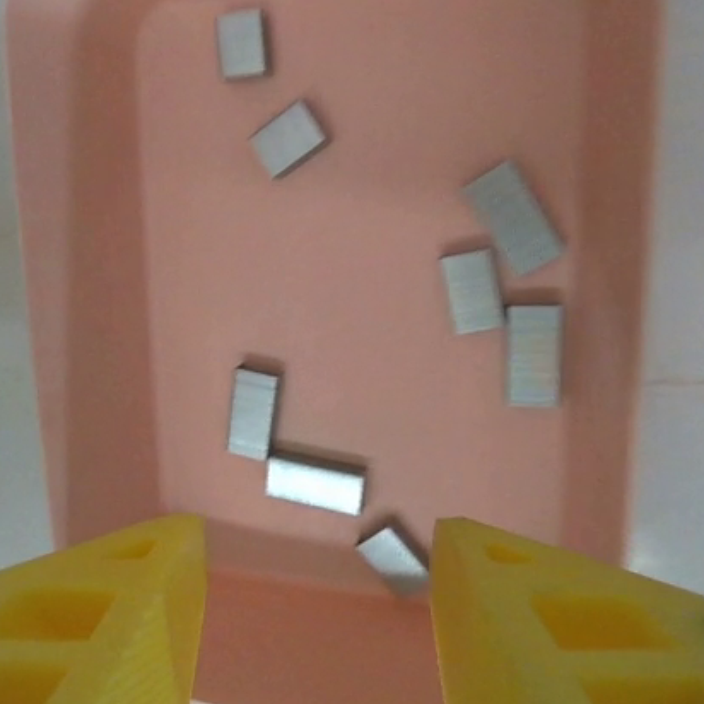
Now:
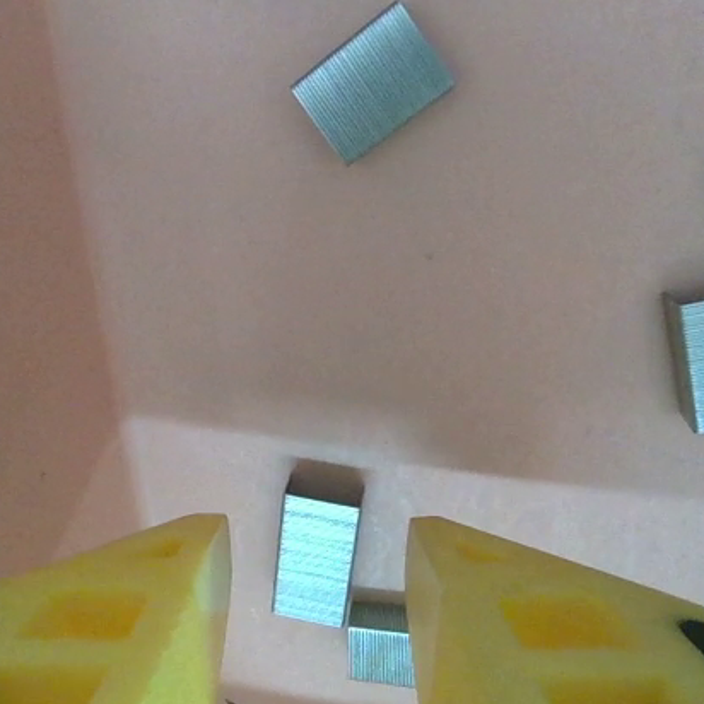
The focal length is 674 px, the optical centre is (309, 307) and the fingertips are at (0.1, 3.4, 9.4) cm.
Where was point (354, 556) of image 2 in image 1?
[275, 414]
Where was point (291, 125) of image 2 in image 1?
[247, 158]
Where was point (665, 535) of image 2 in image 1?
[446, 401]
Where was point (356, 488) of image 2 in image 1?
[278, 370]
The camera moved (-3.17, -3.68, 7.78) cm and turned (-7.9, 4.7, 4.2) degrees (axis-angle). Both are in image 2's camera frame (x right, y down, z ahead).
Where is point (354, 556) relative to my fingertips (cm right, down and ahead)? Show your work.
Same point in image 1: (275, 414)
Lens distortion: small
Without the rotation = (275, 414) rotated by (7.9, -4.7, -4.2) degrees = (224, 325)
Parallax in y = 325 - 556 = -231 px
Pixels from centre = 325 - 307 = 18 px
Depth = (focal length * move down - pixels from centre * move ahead) / parallax = (674 * (-3.68) - 18 * 7.78) / (-231) = (-2480.32 - 140.04) / (-231) = -2620.36 / (-231) = 11.3 cm
Right of the camera = (x - centre x) * depth / focal length = (354 - 309) * 11.3 / 674 = 0.8 cm
Down from the camera = (y - centre y) * depth / focal length = (556 - 307) * 11.3 / 674 = 4.2 cm
From the fingertips = (right, down, depth) - fingertips = (0.8, 4.2, 11.3) - (0.1, 3.4, 9.4) = (0.7, 0.8, 1.9) cm
Between the fingers? maybe
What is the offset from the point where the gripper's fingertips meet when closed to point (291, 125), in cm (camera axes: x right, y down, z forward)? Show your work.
Same point in image 1: (247, 158)
Lens distortion: small
Without the rotation = (247, 158) rotated by (7.9, -4.7, -4.2) degrees = (172, 62)
Parallax in x = 172 - 291 = -119 px
Pixels from centre = 172 - 309 = -137 px
Depth = (focal length * move right - pixels from centre * move ahead) / parallax = (674 * (-3.17) - (-137) * 7.78) / (-119) = (-2136.58 - (-1065.86)) / (-119) = -1070.72 / (-119) = 9.0 cm
Right of the camera = (x - centre x) * depth / focal length = (291 - 309) * 9.0 / 674 = -0.2 cm
Down from the camera = (y - centre y) * depth / focal length = (125 - 307) * 9.0 / 674 = -2.4 cm
From the fingertips = (right, down, depth) - fingertips = (-0.2, -2.4, 9.0) - (0.1, 3.4, 9.4) = (-0.3, -5.8, -0.4) cm
Between the fingers? no
